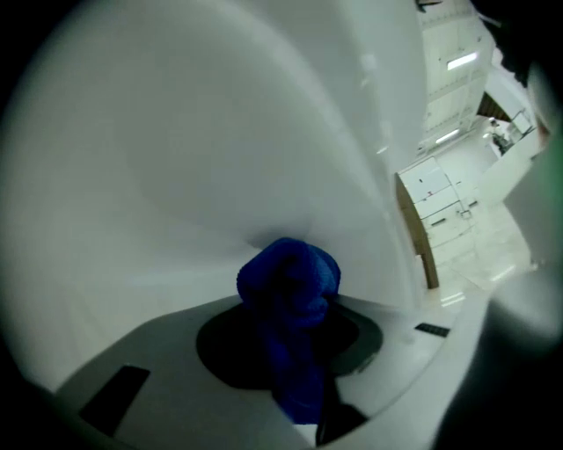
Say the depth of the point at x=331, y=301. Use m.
~0.069 m.
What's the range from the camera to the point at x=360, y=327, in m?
~0.044 m.
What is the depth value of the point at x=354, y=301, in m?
~0.067 m.
